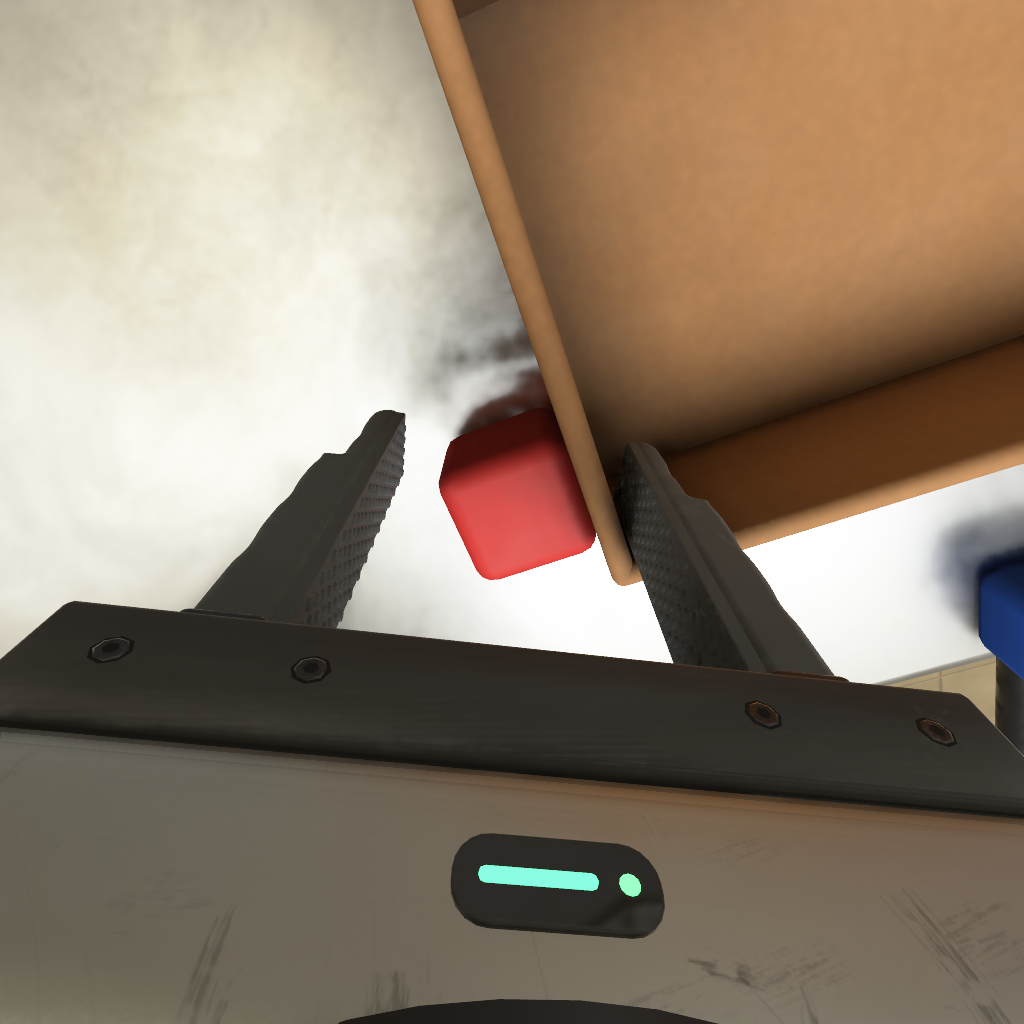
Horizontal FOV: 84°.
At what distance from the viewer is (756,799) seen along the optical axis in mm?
63

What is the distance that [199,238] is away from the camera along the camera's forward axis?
209mm

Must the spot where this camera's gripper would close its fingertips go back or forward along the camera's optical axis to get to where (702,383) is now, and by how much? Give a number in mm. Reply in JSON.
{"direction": "forward", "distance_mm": 20}

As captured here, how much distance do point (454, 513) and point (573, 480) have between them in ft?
0.147

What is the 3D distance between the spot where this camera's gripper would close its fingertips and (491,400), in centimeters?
4.2

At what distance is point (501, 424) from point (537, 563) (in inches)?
2.28

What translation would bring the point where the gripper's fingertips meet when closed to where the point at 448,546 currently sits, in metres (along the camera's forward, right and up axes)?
(0.061, -0.031, -0.036)

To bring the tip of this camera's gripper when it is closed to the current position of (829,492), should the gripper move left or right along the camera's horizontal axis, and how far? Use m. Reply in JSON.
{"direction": "right", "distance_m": 0.099}

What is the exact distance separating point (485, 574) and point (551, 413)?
69 mm

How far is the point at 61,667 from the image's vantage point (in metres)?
0.066

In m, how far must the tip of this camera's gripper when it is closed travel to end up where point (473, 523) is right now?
0.028

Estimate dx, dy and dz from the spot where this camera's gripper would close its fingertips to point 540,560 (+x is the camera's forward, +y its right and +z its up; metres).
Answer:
(0.008, 0.010, -0.038)

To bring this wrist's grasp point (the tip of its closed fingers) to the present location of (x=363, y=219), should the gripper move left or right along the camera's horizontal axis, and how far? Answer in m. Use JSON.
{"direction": "left", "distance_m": 0.055}

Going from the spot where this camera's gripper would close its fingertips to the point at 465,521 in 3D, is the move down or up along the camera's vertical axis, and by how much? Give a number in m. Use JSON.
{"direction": "down", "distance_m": 0.023}

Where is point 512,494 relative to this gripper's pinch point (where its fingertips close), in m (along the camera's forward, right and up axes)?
(-0.005, 0.000, -0.014)

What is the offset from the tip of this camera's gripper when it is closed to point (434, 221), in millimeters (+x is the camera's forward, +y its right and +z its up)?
(0, -29, 87)

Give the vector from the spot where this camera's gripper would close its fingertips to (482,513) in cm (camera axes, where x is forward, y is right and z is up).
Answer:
(-0.2, -1.1, -2.0)

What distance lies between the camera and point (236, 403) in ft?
0.777

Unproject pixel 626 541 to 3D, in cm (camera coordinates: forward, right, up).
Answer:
(19.5, 3.9, -1.0)

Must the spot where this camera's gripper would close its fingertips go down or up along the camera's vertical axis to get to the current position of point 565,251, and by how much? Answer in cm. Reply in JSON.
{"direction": "up", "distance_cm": 7.5}
